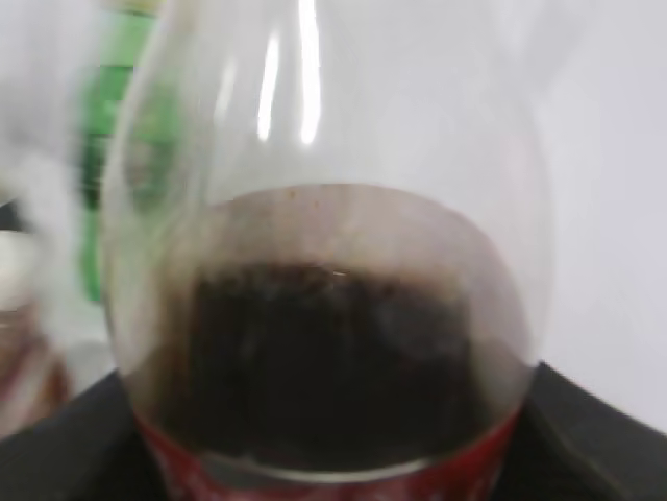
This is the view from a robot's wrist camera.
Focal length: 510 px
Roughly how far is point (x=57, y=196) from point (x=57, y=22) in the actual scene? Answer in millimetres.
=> Straight line: 194mm.
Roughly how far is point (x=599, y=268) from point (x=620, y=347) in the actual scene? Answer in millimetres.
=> Straight line: 48mm.
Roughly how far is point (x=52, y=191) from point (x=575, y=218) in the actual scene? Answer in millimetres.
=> Straight line: 334mm.
